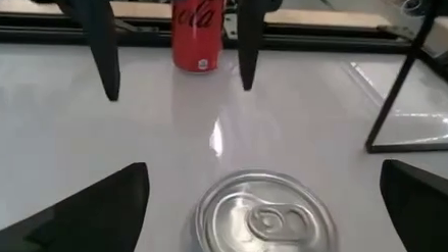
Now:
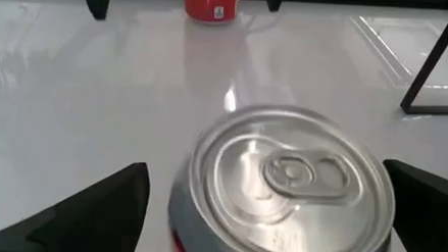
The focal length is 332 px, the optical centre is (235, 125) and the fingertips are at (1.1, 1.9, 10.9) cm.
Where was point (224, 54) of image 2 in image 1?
[209, 99]
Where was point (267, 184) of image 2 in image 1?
[250, 230]
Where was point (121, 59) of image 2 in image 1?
[114, 104]
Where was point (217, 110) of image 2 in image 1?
[204, 147]
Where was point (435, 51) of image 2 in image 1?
[389, 97]
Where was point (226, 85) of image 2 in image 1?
[211, 127]
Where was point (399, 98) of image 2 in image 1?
[365, 137]
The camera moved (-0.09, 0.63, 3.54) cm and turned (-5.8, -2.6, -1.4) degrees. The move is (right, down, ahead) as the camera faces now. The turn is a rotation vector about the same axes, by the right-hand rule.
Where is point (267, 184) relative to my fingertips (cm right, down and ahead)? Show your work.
Same point in image 1: (250, 230)
Lens distortion: too large to triangulate
Depth: about 8.6 cm
Right of the camera = (x - centre x) * depth / focal length = (267 - 235) * 8.6 / 332 = 0.8 cm
Down from the camera = (y - centre y) * depth / focal length = (184 - 125) * 8.6 / 332 = 1.5 cm
Offset = (right, down, depth) - fingertips = (0.8, 1.5, 8.6) - (1.1, 1.9, 10.9) = (-0.3, -0.4, -2.3) cm
Would closing now pinch that exact spot? maybe
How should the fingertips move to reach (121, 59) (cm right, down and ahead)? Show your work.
Same point in image 1: (114, 104)
Lens distortion: small
Corrected for the turn = (114, 104) rotated by (5.8, 2.6, 1.4) degrees = (130, 68)
Shift in x = 130 - 121 = 9 px, too small to triangulate
Depth: about 32.8 cm
Right of the camera = (x - centre x) * depth / focal length = (121 - 235) * 32.8 / 332 = -11.3 cm
Down from the camera = (y - centre y) * depth / focal length = (59 - 125) * 32.8 / 332 = -6.5 cm
Offset = (right, down, depth) - fingertips = (-11.3, -6.5, 32.8) - (1.1, 1.9, 10.9) = (-12.4, -8.4, 21.9) cm
Would closing now pinch that exact spot? no
